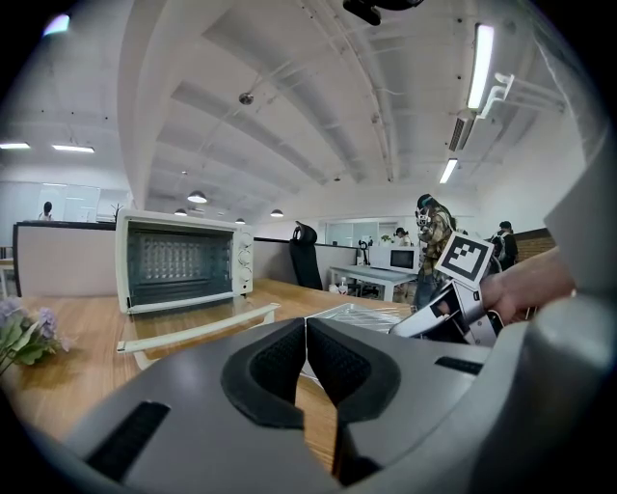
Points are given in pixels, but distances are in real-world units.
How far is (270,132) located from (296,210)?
3.535 meters

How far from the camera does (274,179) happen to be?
16.330 ft

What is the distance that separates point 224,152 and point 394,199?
542.1cm

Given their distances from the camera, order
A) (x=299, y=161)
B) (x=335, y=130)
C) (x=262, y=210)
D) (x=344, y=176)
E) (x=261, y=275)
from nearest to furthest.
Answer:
(x=261, y=275) → (x=335, y=130) → (x=299, y=161) → (x=344, y=176) → (x=262, y=210)

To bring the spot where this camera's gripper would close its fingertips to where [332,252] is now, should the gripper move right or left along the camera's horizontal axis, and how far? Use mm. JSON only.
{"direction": "right", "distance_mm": 341}

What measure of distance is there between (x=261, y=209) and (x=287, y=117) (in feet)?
14.827

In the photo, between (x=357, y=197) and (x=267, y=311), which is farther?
(x=357, y=197)

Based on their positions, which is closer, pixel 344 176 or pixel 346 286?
pixel 346 286

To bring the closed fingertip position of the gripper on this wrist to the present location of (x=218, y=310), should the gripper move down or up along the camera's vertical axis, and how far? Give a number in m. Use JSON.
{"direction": "down", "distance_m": 0.129}

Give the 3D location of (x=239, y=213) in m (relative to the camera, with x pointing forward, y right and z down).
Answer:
(6.355, -2.993, -1.622)

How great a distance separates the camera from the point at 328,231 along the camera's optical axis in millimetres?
6202

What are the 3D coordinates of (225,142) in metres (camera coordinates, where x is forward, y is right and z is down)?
(2.953, -2.006, -2.711)

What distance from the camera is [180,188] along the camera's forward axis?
13.670 feet

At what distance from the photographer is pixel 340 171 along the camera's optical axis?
4497 mm

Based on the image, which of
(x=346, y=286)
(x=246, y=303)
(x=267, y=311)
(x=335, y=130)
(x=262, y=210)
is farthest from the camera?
(x=262, y=210)

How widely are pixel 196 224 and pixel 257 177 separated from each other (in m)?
5.045

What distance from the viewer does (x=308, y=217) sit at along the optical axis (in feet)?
19.484

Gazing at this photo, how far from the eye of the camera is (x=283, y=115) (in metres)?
2.341

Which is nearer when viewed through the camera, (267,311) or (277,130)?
(267,311)

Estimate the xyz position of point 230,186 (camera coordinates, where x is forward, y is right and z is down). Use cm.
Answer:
(486.2, -272.2, -231.0)

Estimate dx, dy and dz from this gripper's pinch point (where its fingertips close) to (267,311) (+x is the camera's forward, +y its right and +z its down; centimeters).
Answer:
(19.7, -9.0, 8.8)

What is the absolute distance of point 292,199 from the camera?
246.44 inches

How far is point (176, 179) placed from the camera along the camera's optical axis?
368.9cm

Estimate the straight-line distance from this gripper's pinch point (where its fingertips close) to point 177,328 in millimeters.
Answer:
343

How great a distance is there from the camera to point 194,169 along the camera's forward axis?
11.582ft

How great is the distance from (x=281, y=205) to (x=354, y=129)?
4606 millimetres

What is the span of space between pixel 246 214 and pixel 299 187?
2.764 m
